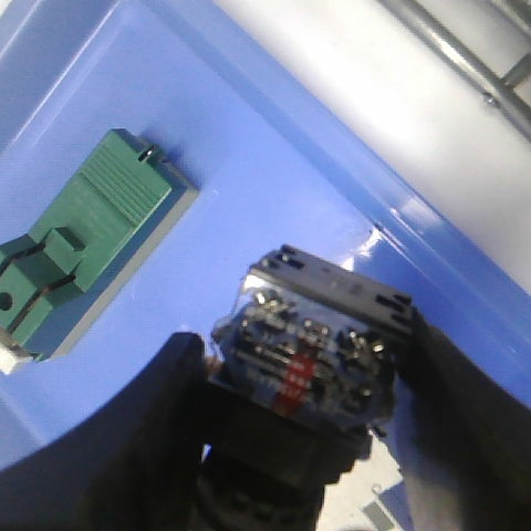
Prompt: Grasp planning: width of the button? In cm, please. Just the number.
Response: 3.6

Prompt: How far does the blue tray lie from the point of view of this shot? In cm, please. Just the number.
Response: 26.6

